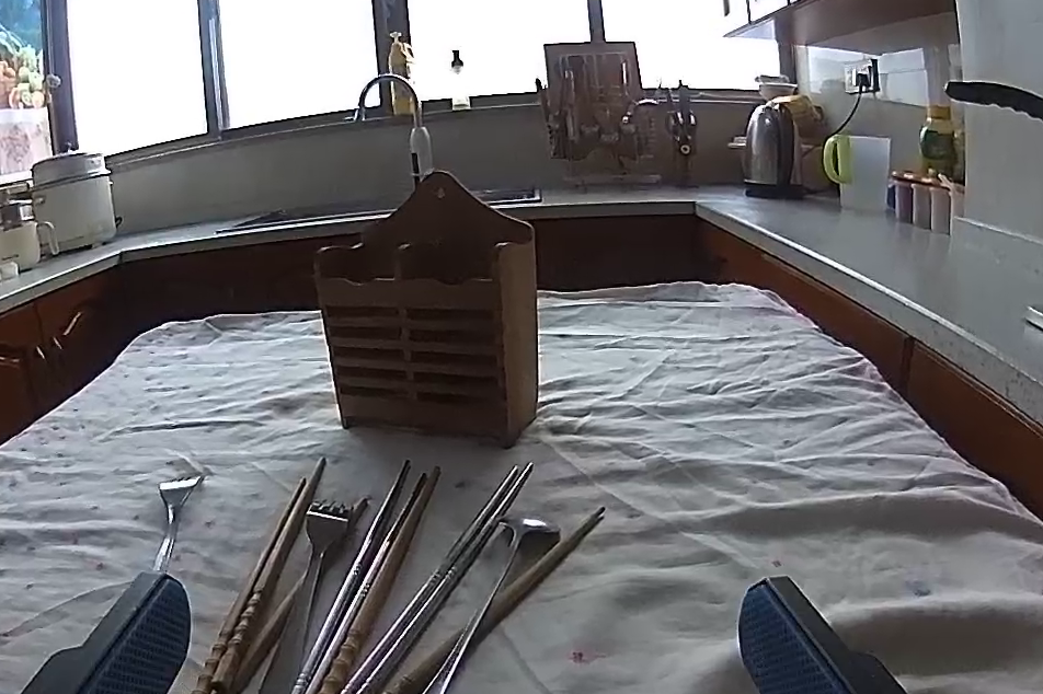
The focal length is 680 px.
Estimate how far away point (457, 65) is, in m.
1.951
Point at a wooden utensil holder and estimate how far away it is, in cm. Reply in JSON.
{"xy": [431, 322], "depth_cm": 44.7}
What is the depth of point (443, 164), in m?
2.003
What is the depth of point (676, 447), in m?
0.424
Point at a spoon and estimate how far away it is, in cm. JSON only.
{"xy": [469, 639], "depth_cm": 27.2}
